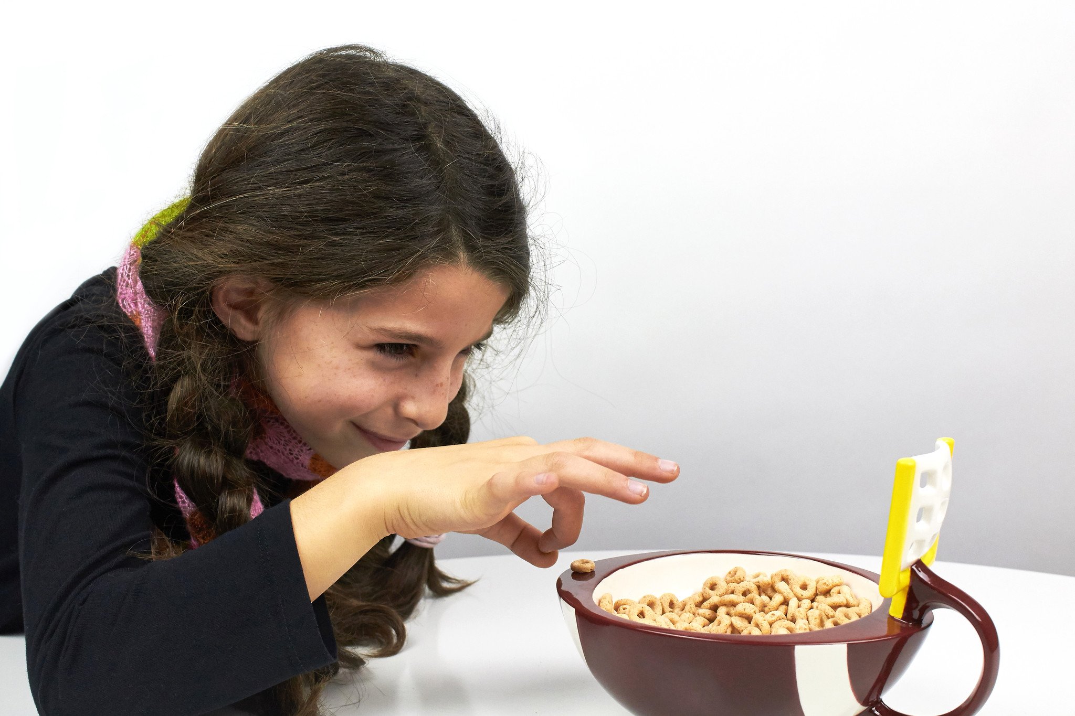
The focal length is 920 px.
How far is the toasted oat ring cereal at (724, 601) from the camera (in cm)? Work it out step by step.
Edges: (704, 602), (744, 599)
True size ≈ 2.9 cm
Size in pixels = √((744 - 704)² + (602 - 599)²) = 40 px
Distance = focal length × true size / size in pixels = 920 × 2.9 / 40 = 66.7 cm
